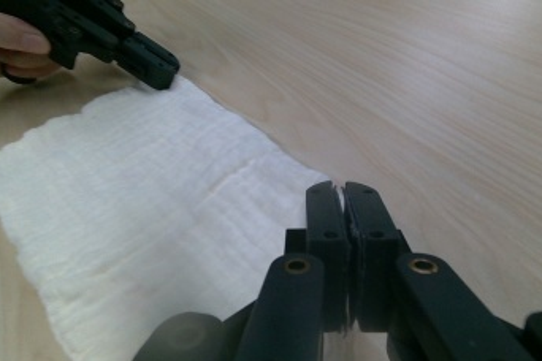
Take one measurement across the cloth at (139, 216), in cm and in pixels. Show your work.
Physical size: about 15.2 cm
Edges: (30, 280), (270, 141)
Size in pixels = sqrt((270 - 30)^2 + (280 - 141)^2) = 277 px
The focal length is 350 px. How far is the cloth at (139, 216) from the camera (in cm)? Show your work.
Depth = focal length * physical size / size in pixels = 350 * 15.2 / 277 = 19.2 cm
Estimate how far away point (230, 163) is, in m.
0.215
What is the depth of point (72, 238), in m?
0.195
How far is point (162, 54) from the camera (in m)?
0.270
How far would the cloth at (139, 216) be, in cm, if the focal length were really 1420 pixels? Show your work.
Depth = focal length * physical size / size in pixels = 1420 * 15.2 / 277 = 77.9 cm
